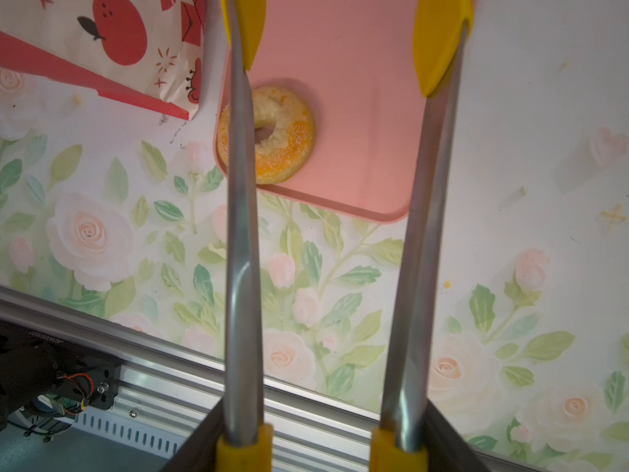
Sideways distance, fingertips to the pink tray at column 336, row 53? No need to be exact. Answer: For the pink tray at column 336, row 53: 1 centimeter right.
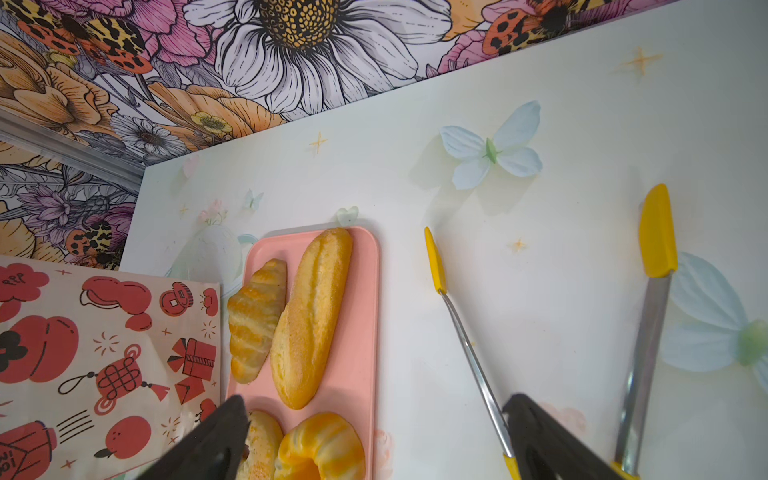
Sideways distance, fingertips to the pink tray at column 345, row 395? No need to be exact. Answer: For the pink tray at column 345, row 395: 4 centimeters left.
